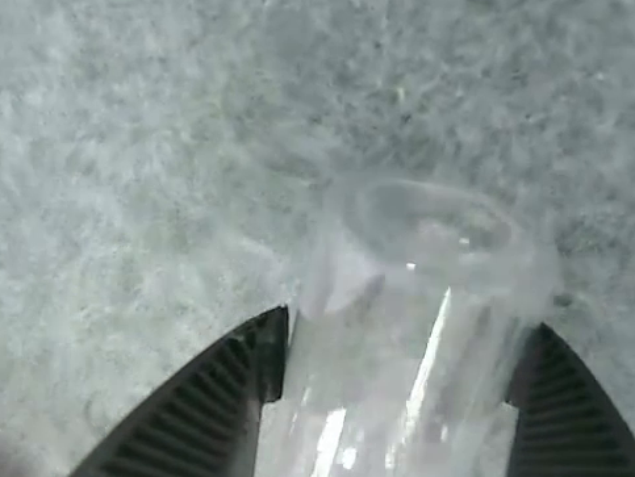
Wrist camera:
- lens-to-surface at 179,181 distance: 169 millimeters
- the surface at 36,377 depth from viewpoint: 202 millimeters
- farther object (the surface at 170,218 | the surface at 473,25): the surface at 170,218
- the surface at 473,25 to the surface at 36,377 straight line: 173 millimeters
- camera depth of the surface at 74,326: 192 millimeters
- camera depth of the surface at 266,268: 163 millimeters
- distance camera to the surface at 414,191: 137 millimeters
